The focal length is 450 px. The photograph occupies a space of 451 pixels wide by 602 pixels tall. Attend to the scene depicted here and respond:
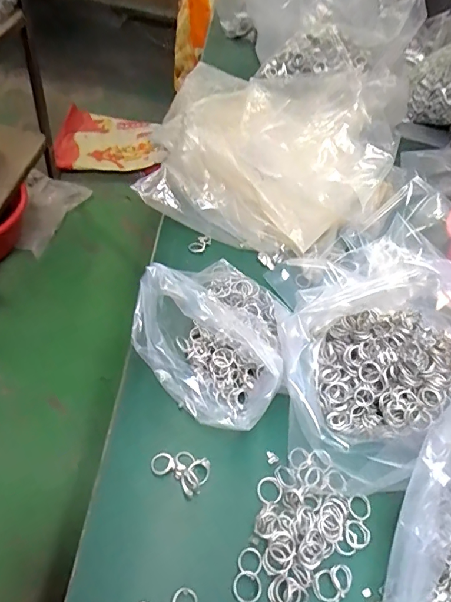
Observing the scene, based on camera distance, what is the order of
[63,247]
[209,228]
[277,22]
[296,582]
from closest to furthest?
[296,582] < [209,228] < [277,22] < [63,247]

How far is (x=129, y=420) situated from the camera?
41.8 centimetres

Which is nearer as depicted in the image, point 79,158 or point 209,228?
point 209,228

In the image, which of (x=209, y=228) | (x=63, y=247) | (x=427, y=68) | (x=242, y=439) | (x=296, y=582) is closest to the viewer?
(x=296, y=582)

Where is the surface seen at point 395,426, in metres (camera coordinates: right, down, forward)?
(0.164, 0.121, 0.432)

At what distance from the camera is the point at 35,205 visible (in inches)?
57.18

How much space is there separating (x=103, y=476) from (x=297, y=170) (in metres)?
0.50

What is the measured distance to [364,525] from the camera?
393 mm

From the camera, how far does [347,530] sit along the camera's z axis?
1.277 ft

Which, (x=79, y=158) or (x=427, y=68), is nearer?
(x=427, y=68)

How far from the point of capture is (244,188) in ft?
1.84

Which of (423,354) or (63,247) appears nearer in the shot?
(423,354)

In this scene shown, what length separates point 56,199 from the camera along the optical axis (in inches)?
59.19

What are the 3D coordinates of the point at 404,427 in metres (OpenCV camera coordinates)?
(0.171, 0.122, 0.430)

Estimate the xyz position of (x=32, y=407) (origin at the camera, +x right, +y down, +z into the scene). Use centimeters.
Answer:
(-52.7, 29.2, 122.5)

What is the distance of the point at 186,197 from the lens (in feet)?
1.82

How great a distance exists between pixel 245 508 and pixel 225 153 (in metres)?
0.41

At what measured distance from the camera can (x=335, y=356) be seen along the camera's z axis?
47.5 cm

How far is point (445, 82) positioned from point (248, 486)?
31.44 inches

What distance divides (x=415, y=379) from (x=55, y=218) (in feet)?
4.34

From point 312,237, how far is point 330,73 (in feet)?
1.40

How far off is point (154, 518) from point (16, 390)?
1007 mm

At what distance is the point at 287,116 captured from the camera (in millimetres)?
771
